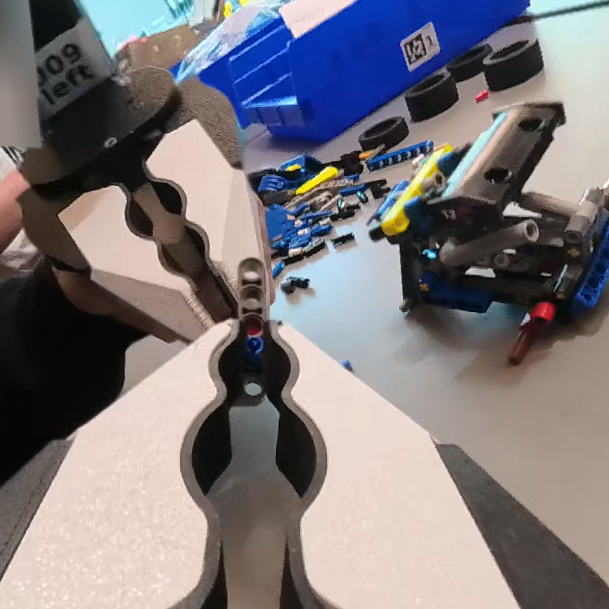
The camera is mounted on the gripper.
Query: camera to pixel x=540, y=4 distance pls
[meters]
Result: I'd estimate 0.708 m.
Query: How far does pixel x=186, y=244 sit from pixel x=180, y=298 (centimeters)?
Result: approx 4.4 cm
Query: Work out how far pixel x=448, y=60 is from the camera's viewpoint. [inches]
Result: Close to 27.4 in.
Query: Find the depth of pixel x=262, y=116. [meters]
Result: Approximately 0.753 m.
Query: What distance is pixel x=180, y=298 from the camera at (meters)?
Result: About 0.177 m from the camera.
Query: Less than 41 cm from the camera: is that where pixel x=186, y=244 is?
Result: Yep.
